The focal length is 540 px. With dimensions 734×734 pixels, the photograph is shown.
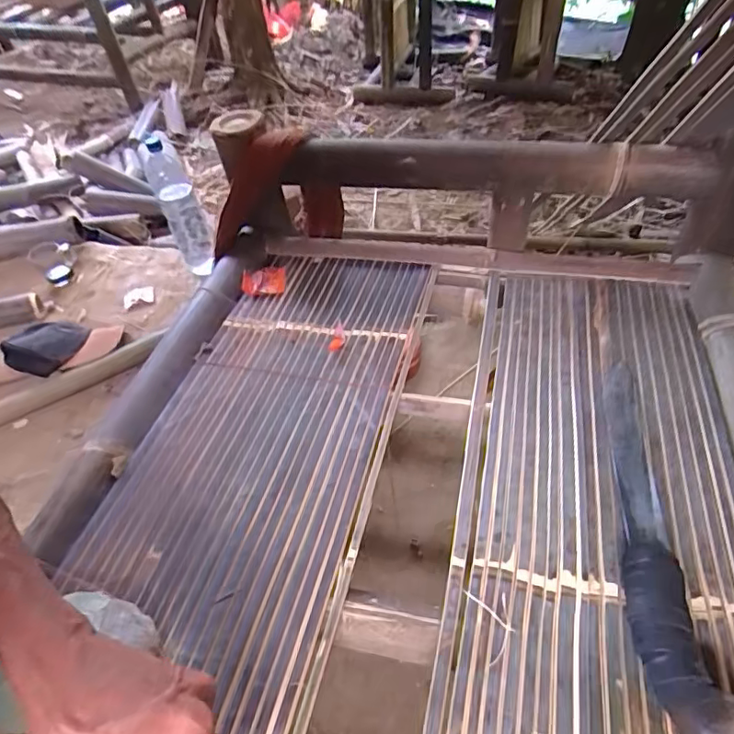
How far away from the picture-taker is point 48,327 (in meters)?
1.186

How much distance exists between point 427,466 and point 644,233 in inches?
43.58

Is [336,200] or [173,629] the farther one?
[336,200]

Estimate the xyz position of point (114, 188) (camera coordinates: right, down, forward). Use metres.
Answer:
(-0.836, -0.590, 1.890)

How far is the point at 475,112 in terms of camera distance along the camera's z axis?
2.476m

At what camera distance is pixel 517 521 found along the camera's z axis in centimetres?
45.4

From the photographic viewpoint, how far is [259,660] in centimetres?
40.3

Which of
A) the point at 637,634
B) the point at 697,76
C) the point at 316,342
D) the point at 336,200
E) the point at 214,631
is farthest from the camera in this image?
the point at 336,200

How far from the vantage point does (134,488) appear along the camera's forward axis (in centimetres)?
53.1

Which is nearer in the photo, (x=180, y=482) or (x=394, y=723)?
(x=180, y=482)

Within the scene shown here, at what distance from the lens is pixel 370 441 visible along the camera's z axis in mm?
543

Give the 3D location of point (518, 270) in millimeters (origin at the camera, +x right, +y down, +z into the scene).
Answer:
(206, -129, 736)

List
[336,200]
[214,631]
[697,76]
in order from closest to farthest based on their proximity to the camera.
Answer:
[214,631] → [697,76] → [336,200]

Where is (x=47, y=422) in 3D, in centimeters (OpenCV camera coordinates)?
(-61.5, 11.0, 107.4)

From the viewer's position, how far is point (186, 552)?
0.474m

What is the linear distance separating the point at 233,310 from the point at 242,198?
0.172m

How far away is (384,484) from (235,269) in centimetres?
41.9

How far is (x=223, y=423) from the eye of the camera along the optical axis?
1.924ft

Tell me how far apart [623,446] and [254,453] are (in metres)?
0.355

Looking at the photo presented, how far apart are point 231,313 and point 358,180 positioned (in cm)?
24.6

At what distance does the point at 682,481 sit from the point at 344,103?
8.109 feet

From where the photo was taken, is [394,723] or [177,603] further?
[394,723]

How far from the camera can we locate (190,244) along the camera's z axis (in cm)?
128.2
